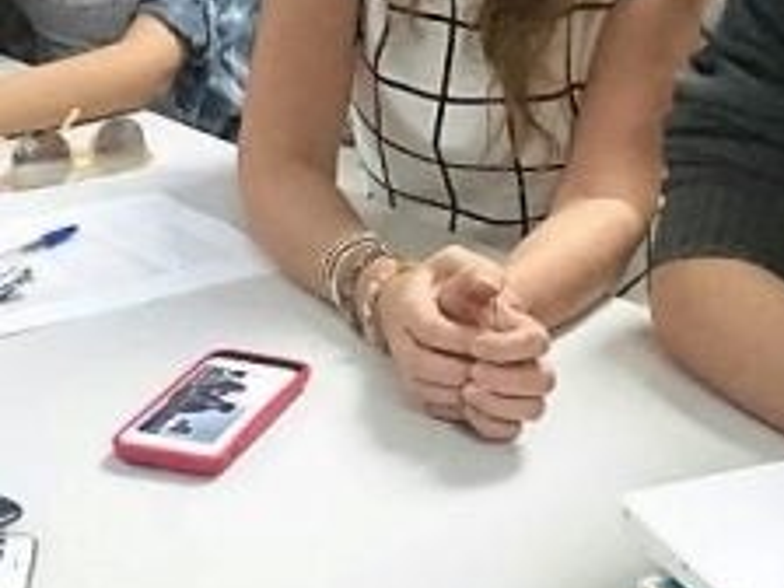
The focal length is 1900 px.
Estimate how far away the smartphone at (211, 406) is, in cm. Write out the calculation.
Opposite edges: (112, 455), (309, 368)
Real size parallel to the image plane ≈ 13.5 cm
Size in pixels = sqrt((309 - 112)^2 + (455 - 368)^2) = 215 px
Distance from the camera = focal length * real size / size in pixels = 1900 * 13.5 / 215 = 119.3 cm
